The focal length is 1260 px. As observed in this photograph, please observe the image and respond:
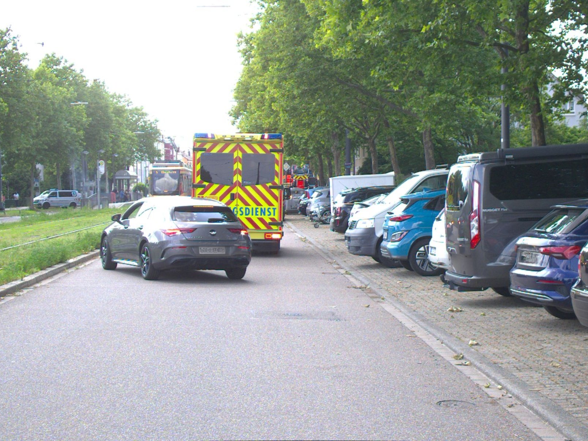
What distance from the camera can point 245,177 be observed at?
29.8 meters

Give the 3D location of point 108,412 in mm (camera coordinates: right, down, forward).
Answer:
(-1293, 1333, 8811)

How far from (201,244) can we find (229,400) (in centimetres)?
1186

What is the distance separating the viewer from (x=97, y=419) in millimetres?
8551

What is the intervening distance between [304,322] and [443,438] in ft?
23.1

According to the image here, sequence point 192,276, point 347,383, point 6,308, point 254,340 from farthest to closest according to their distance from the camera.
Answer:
point 192,276 > point 6,308 > point 254,340 > point 347,383

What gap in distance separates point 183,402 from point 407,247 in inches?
538

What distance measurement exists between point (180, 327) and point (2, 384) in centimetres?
445

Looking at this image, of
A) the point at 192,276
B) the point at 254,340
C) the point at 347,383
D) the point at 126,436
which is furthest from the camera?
the point at 192,276

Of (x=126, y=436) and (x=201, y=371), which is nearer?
(x=126, y=436)

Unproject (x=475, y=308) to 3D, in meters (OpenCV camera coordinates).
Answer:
(2.41, 1.16, 16.74)

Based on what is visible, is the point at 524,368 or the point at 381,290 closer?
the point at 524,368

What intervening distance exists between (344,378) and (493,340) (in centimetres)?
308

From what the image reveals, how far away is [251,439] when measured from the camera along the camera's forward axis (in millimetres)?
7961

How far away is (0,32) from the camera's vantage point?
74459mm

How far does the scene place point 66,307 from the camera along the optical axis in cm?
1631

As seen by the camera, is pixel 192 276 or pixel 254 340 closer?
pixel 254 340

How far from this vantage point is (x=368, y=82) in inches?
2437

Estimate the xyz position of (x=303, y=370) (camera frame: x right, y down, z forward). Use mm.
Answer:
(82, 1297, 10936)

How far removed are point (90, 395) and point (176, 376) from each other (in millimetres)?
1128

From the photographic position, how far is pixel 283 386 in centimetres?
1009

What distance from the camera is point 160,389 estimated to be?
9820 mm

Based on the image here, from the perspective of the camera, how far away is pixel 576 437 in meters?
8.03
